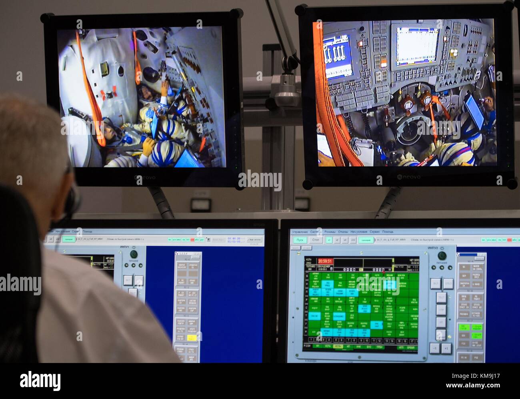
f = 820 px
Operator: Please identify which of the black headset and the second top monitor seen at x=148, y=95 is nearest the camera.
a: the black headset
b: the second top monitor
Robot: a
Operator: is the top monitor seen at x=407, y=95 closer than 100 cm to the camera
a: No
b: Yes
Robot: a
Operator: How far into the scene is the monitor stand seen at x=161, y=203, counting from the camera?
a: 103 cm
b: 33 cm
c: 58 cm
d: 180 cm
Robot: d
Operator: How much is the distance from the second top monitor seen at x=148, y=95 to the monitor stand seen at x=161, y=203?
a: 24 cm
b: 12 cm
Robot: a
